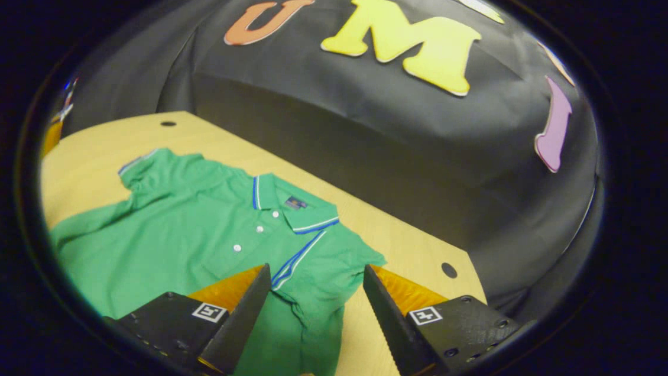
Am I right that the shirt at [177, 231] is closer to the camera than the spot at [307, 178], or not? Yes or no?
yes
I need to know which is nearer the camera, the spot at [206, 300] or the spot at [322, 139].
the spot at [206, 300]
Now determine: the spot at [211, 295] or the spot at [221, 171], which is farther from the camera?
the spot at [221, 171]
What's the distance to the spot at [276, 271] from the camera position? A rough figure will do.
around 19 cm
